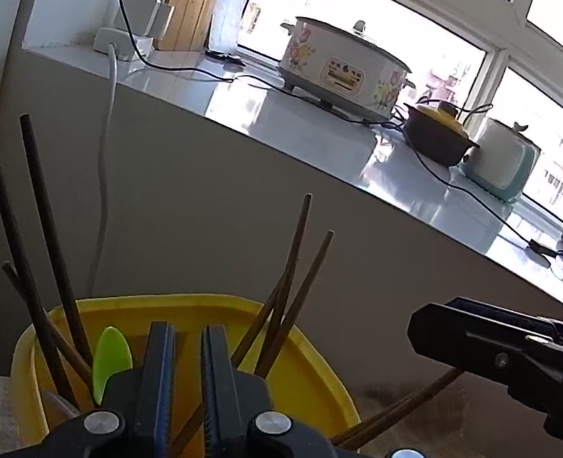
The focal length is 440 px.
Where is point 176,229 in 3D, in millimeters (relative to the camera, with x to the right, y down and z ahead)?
(-95, 1, 393)

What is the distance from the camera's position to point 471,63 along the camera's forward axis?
1028 millimetres

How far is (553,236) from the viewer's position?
2.893 feet

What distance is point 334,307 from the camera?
41.3cm

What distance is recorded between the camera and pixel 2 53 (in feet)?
1.08

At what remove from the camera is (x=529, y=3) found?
35.76 inches

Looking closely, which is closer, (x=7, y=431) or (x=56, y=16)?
(x=7, y=431)

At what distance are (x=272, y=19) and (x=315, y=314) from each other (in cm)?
87.1

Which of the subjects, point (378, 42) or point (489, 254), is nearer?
point (489, 254)

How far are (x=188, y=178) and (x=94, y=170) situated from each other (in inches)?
3.59

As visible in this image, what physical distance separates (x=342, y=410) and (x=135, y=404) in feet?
0.46

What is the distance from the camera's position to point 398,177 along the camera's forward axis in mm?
515

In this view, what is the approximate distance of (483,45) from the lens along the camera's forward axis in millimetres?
983

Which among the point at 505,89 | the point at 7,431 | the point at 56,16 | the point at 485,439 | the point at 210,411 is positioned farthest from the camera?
the point at 505,89

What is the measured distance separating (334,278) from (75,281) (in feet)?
0.86

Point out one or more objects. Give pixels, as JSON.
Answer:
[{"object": "brown chopstick", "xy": [404, 409]}]

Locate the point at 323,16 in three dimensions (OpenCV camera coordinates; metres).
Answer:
(0.127, -0.529, 1.023)

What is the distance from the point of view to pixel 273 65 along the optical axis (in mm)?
1043
